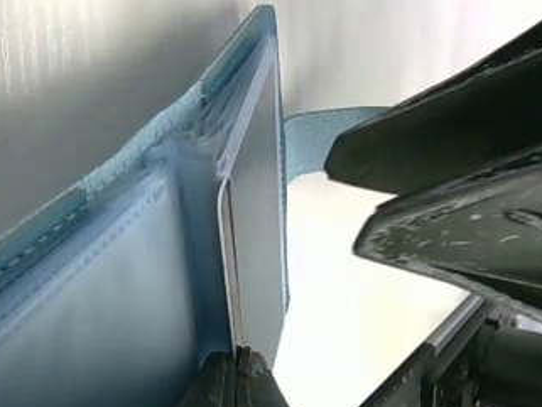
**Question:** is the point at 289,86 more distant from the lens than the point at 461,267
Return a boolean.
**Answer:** true

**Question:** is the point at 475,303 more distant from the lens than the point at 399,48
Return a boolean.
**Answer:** true

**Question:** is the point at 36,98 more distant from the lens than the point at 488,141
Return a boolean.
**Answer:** false

